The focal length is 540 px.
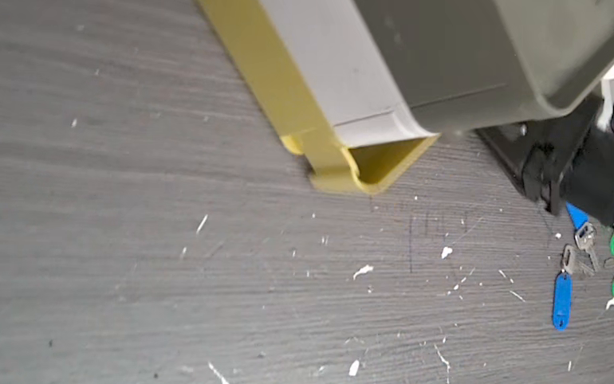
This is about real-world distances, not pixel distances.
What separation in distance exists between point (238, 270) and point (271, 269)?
2.1 centimetres

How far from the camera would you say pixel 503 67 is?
0.177 metres

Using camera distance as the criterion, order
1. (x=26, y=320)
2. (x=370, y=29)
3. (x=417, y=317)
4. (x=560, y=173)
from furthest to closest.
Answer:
(x=417, y=317), (x=560, y=173), (x=26, y=320), (x=370, y=29)

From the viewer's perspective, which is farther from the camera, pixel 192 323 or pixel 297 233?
pixel 297 233

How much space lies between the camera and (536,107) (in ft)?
0.572

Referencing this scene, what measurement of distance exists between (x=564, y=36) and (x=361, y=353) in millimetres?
261

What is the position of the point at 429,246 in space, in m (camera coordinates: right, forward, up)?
(0.096, 0.404, -0.039)

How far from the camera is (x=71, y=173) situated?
0.308m

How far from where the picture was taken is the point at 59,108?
30.6 cm

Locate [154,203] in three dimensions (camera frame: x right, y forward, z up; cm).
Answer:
(-7.9, 32.4, -0.4)

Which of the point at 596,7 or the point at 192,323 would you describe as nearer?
the point at 596,7

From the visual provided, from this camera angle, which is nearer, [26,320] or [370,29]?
[370,29]

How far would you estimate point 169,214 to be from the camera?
1.075ft

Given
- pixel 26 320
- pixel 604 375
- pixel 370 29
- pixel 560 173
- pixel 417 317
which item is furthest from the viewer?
pixel 604 375

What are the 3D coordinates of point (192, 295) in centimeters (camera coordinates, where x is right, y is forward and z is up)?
(-6.0, 33.3, -5.4)

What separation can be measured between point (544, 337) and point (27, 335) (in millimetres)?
383

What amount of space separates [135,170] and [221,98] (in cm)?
6.1

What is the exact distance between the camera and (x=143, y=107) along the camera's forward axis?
1.056ft

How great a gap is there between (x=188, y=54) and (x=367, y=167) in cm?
12.1

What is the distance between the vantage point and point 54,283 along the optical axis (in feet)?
1.003

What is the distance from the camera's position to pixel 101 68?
1.030ft

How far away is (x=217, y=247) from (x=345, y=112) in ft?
0.373

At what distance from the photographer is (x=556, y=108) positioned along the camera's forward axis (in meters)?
0.171
